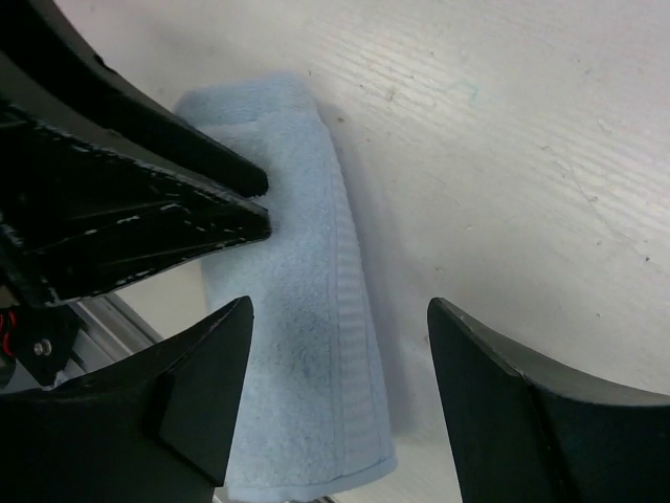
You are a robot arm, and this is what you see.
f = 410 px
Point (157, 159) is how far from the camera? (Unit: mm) About 138 millimetres
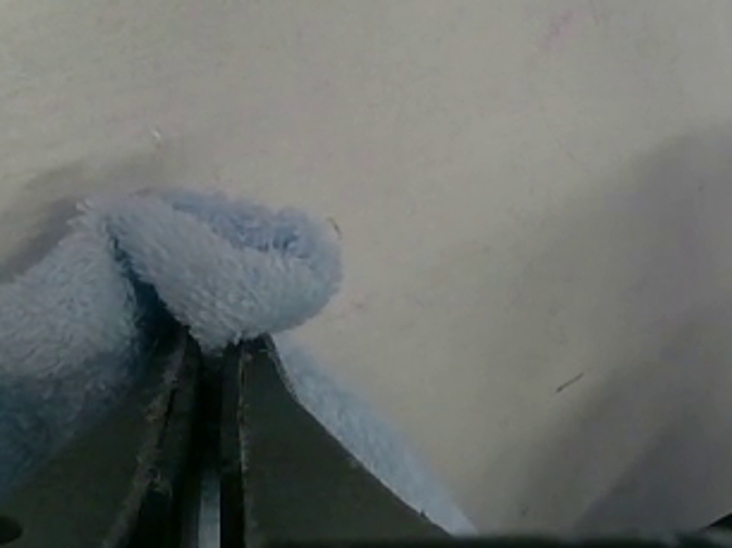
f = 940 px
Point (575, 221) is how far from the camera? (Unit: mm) About 225 millimetres
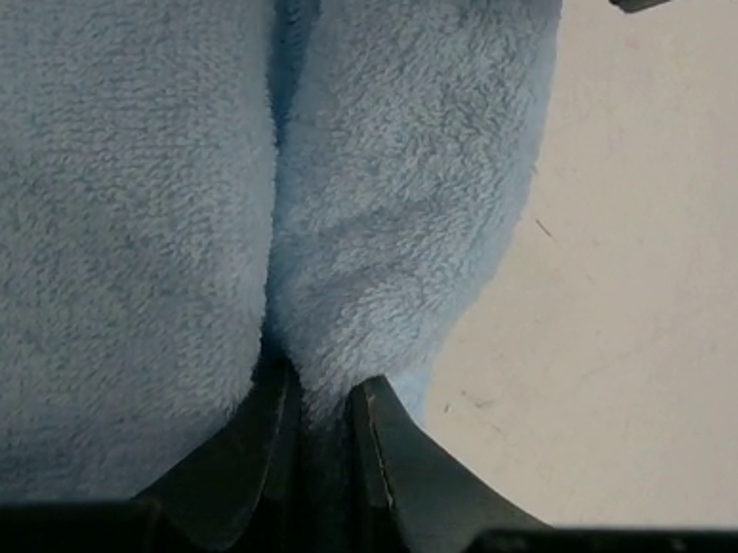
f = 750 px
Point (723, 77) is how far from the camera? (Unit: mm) About 330 millimetres
